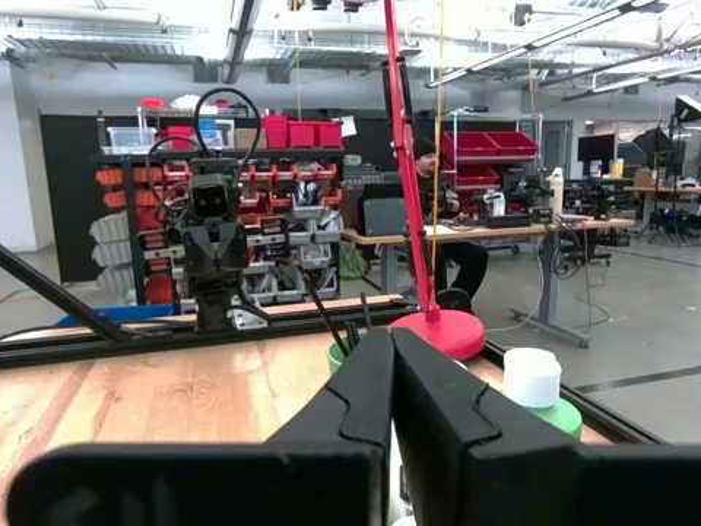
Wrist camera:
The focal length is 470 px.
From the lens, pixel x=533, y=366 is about 23.4 cm away.
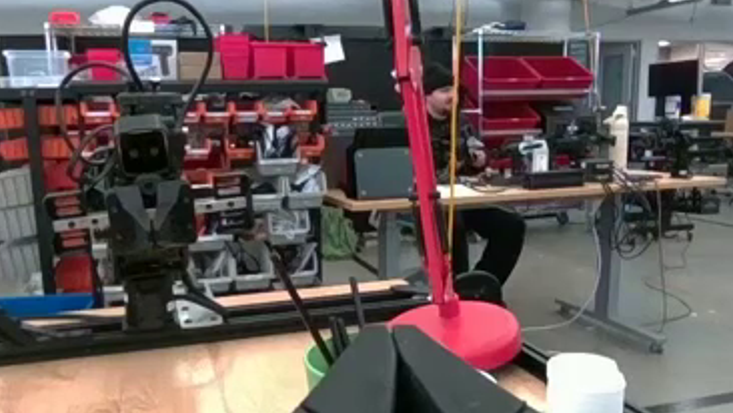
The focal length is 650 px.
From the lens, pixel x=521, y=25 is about 521.5 cm away.
